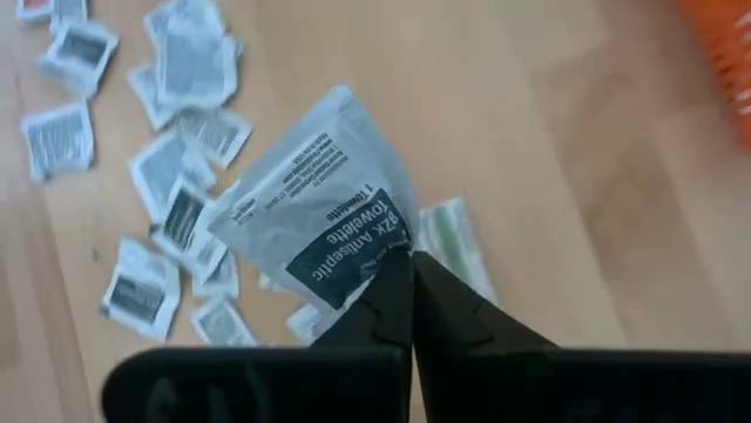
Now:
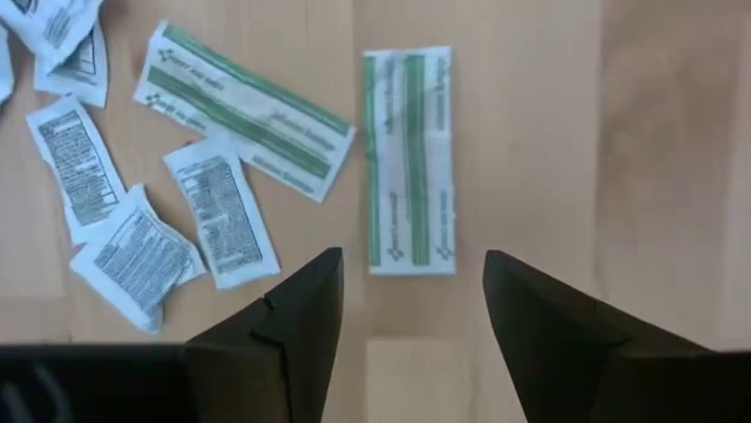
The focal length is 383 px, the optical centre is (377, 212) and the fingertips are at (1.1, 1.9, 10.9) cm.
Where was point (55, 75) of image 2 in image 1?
[207, 285]
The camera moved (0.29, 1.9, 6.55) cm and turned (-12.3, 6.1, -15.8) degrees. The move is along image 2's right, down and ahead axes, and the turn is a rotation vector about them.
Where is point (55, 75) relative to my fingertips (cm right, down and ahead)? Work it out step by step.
Same point in image 1: (207, 285)
Lens distortion: small
Corrected for the turn = (207, 285) rotated by (12.3, -6.1, 15.8) degrees = (154, 147)
Shift in x = 154 − 55 = 99 px
Pixels from centre = 154 − 377 = -223 px
Depth = (focal length × move right − pixels from centre × move ahead) ÷ shift = (383 × 0.29 − (-223) × 6.55) ÷ 99 = (111.07 − (-1460.65)) ÷ 99 = 1571.72 ÷ 99 = 15.9 cm
Right of the camera = (x − centre x) × depth ÷ focal length = (55 − 377) × 15.9 ÷ 383 = -13.4 cm
Down from the camera = (y − centre y) × depth ÷ focal length = (75 − 212) × 15.9 ÷ 383 = -5.7 cm
Offset = (right, down, depth) − fingertips = (-13.4, -5.7, 15.9) − (1.1, 1.9, 10.9) = (-14.5, -7.6, 5.0) cm
If I closed now, would that point be between the fingertips? no
